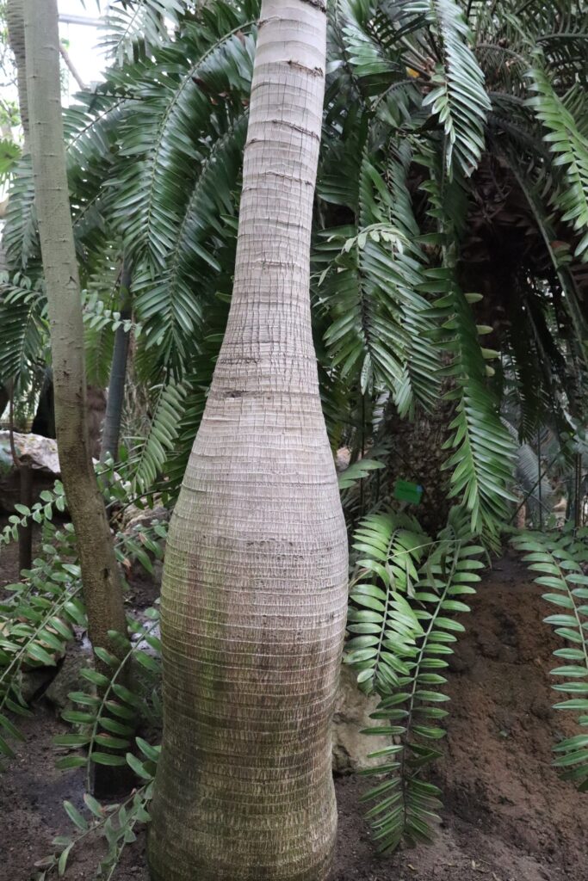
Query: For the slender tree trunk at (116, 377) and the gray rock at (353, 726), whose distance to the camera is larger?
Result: the slender tree trunk
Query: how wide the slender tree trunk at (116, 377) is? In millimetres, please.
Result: 57 mm
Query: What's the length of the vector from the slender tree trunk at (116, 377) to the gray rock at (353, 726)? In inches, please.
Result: 68.4 in
